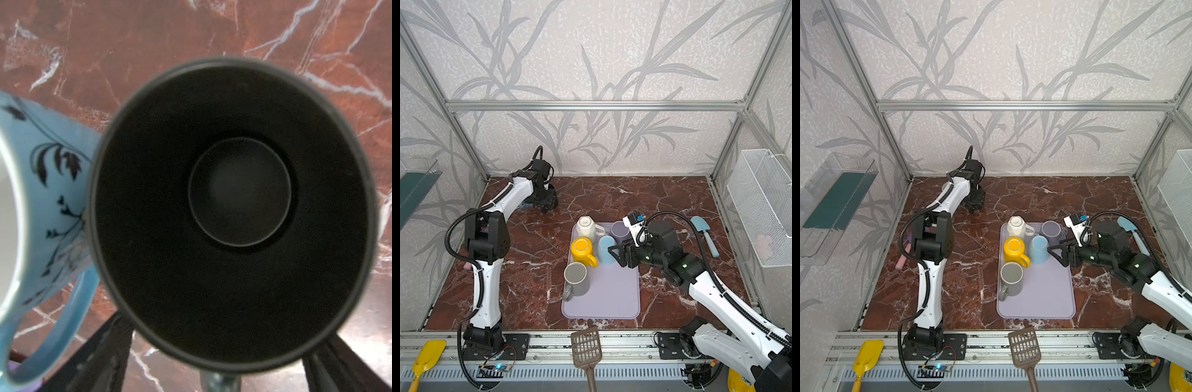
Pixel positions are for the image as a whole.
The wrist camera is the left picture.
does the black mug near (238, 192) fall within 10 cm of gripper tips
Reply YES or NO.
YES
